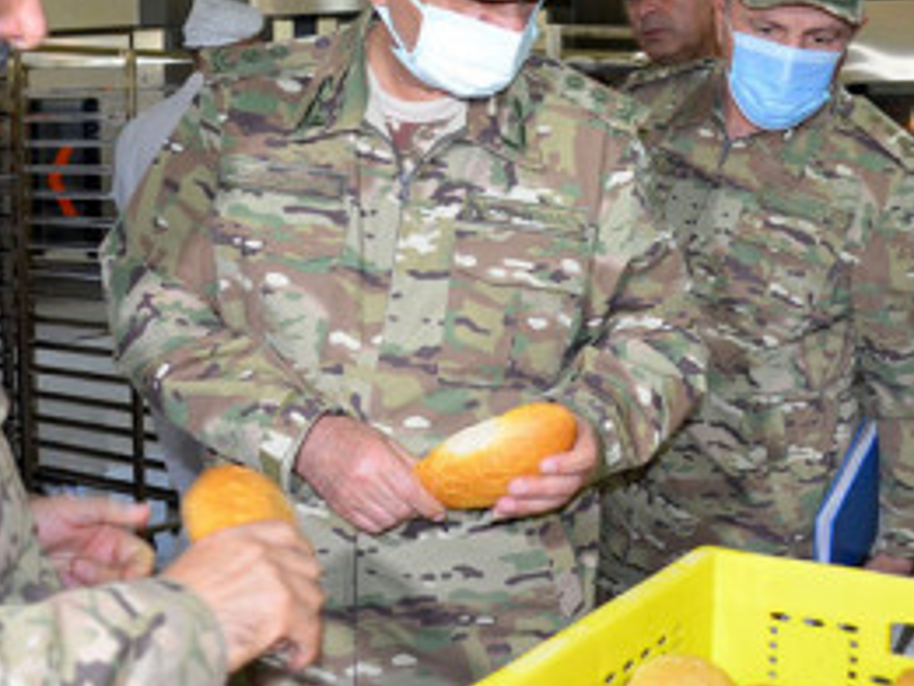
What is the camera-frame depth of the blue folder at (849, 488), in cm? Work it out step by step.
Edges: (866, 421), (847, 566)
Physical size parallel to the image plane ≈ 27.2 cm
Apparent size = √((866 - 847)² + (566 - 421)²) = 146 px
Focal length ≈ 1390 px
Depth = focal length · physical size / apparent size = 1390 · 27.2 / 146 = 259.0 cm
